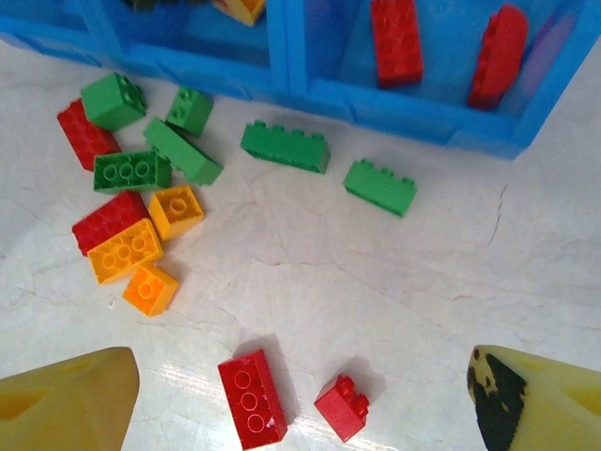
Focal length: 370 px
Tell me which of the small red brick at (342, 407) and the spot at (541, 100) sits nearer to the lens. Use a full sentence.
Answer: Of the small red brick at (342, 407) and the spot at (541, 100), the camera is closer to the spot at (541, 100).
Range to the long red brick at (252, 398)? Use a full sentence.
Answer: Relative to the camera, the long red brick at (252, 398) sits at a depth of 271 mm.
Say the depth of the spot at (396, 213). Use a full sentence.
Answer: The z-distance from the camera to the spot at (396, 213) is 271 mm.
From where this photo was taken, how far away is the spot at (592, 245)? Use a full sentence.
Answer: In this image, the depth of the spot at (592, 245) is roughly 247 mm.
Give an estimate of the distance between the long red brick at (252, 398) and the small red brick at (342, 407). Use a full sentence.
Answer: The estimated distance from the small red brick at (342, 407) to the long red brick at (252, 398) is 68 mm.
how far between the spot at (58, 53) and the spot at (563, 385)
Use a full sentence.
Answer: Taking depth into account, the spot at (58, 53) and the spot at (563, 385) are 420 mm apart.
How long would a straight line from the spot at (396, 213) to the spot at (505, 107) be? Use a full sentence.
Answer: Measured point to point, the spot at (396, 213) and the spot at (505, 107) are 101 mm apart.
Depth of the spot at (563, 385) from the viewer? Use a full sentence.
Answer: The estimated depth of the spot at (563, 385) from the camera is 68 mm.
